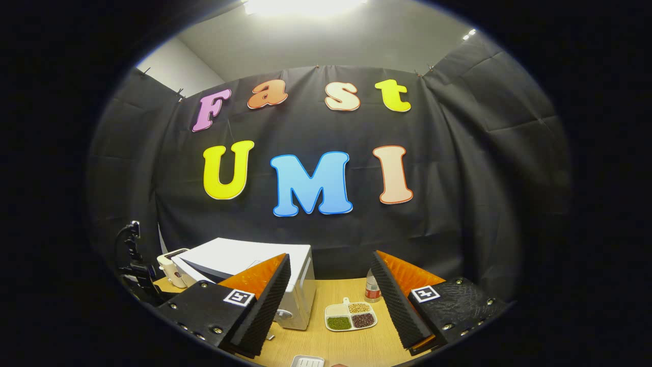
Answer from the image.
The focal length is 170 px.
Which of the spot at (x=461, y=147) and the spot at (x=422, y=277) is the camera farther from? the spot at (x=461, y=147)
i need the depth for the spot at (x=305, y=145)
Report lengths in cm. 70.6 cm
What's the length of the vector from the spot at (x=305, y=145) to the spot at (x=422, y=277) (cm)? 70.4 cm
